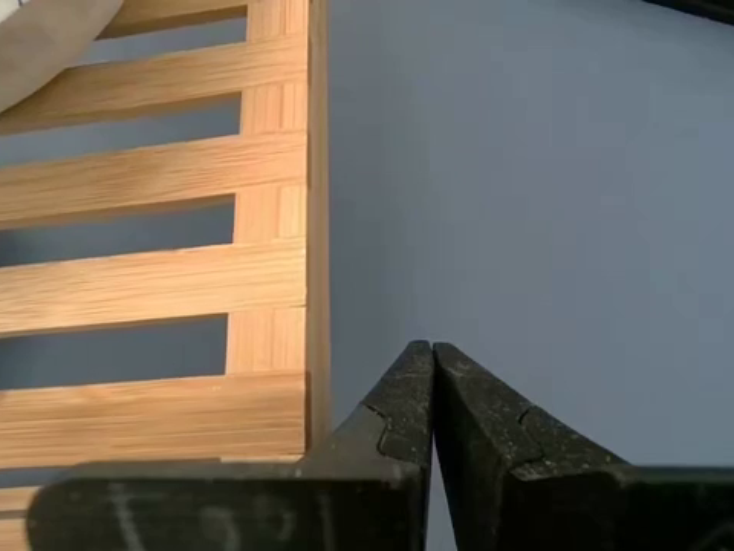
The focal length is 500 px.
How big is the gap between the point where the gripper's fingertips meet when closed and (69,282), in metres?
0.09

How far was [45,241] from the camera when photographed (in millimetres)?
318

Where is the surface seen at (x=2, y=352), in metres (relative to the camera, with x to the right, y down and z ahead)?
(-0.220, 0.047, 0.305)

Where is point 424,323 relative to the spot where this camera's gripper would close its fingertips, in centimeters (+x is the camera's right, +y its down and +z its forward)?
(1.7, 0.7, 16.6)

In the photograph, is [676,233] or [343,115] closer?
[676,233]

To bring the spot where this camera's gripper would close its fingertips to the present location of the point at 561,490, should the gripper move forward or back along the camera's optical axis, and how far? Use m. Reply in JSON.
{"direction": "back", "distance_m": 0.066}

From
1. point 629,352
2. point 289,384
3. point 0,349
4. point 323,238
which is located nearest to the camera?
point 289,384

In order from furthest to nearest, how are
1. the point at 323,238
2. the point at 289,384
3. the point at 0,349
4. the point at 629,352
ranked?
the point at 0,349 → the point at 629,352 → the point at 323,238 → the point at 289,384

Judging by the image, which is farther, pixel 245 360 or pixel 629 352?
pixel 629 352

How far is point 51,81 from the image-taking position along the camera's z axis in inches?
5.52

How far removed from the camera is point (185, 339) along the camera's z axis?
0.29 metres

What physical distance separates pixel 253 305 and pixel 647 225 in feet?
0.81

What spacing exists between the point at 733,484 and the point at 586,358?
0.24m

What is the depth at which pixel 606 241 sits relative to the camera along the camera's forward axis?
0.27 metres

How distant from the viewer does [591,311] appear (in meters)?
0.26

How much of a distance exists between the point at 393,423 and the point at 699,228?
10.71 inches

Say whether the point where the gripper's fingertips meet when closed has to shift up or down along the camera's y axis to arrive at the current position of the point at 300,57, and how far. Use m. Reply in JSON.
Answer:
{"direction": "up", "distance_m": 0.076}

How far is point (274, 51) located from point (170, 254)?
60mm

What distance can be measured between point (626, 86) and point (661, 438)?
207mm

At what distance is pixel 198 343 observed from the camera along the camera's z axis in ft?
0.94

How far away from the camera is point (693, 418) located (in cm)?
23.9

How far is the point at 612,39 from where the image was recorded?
31.0 cm

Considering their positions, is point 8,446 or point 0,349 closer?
point 8,446

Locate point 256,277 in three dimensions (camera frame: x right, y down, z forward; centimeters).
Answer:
(-2.4, 0.1, 10.9)

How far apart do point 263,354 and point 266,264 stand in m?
0.02

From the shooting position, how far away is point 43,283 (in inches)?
4.68

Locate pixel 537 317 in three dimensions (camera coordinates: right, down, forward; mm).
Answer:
(93, 23, 265)
